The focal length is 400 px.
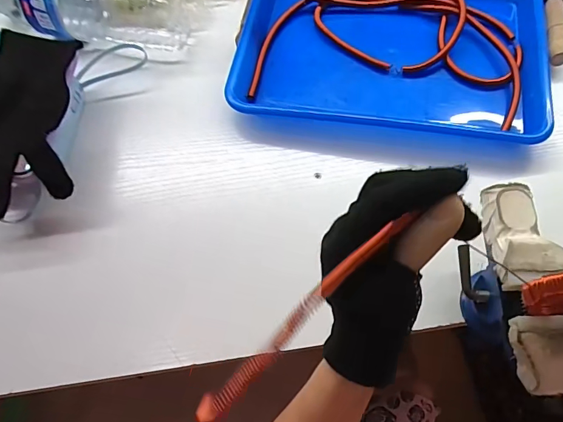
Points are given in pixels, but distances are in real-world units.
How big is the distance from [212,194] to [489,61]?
345 millimetres

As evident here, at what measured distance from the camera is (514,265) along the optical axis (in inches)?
9.78

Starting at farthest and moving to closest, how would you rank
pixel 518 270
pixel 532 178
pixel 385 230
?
pixel 532 178 → pixel 518 270 → pixel 385 230

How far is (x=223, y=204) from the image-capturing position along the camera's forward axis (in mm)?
413

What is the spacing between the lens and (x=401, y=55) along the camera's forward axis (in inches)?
18.32

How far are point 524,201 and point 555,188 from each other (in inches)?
5.17

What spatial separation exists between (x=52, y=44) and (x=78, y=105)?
5.9cm

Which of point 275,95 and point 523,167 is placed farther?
point 275,95

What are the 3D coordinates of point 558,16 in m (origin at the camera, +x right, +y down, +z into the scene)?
(0.320, -0.224, 0.446)

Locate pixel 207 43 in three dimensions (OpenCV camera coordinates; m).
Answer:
(-0.084, -0.200, 0.527)

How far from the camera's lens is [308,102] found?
0.46 metres

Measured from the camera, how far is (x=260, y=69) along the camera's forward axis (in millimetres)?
480

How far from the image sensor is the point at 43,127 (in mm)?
416

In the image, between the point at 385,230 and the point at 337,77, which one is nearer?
the point at 385,230

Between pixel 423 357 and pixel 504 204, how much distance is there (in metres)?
0.62

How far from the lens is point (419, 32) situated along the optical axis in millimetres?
480

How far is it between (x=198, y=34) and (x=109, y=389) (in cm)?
91.5

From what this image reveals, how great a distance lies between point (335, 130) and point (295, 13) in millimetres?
165

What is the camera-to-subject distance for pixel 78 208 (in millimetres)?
437

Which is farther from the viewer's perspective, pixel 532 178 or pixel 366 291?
pixel 532 178

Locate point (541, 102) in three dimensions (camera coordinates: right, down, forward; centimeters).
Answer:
(27.1, -11.3, 39.5)

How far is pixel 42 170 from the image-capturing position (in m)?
0.40

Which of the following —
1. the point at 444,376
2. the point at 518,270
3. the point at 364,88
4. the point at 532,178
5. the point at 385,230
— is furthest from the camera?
the point at 444,376
